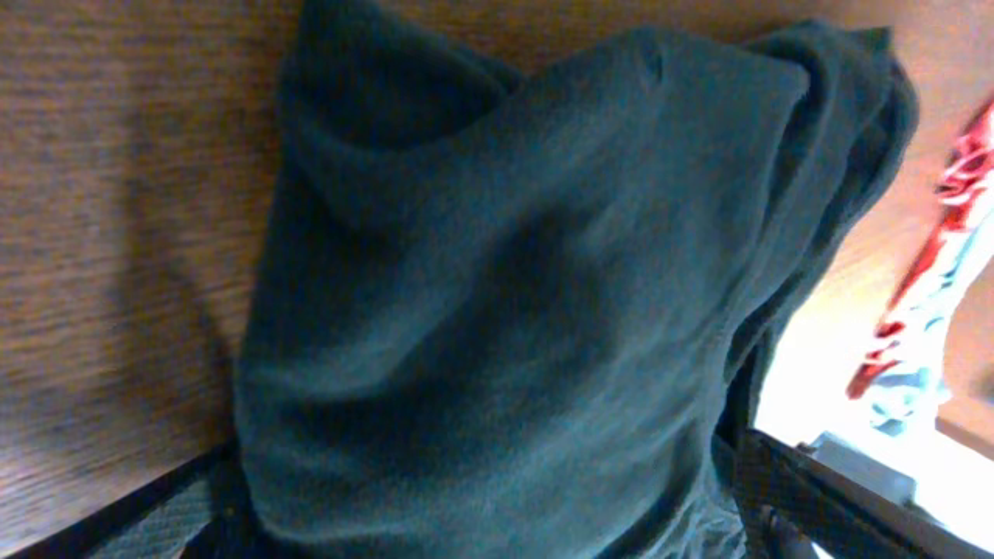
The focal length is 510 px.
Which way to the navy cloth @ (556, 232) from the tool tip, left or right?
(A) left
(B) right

B

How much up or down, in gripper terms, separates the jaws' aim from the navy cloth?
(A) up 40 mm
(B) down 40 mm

A

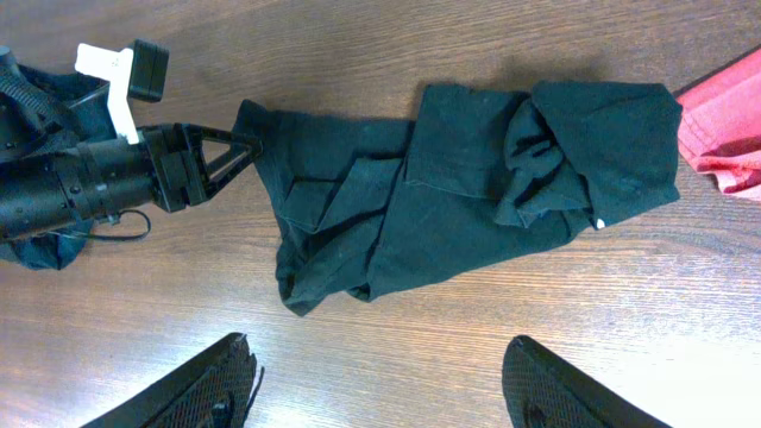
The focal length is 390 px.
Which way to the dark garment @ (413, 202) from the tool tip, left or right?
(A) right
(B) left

A

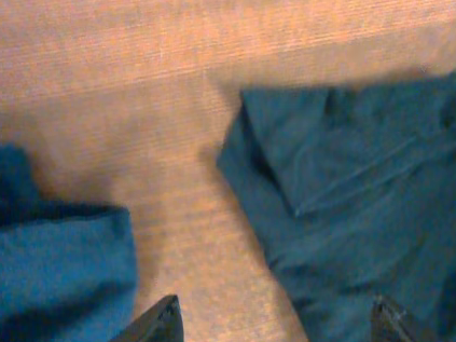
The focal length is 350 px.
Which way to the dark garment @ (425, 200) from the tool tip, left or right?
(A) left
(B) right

B

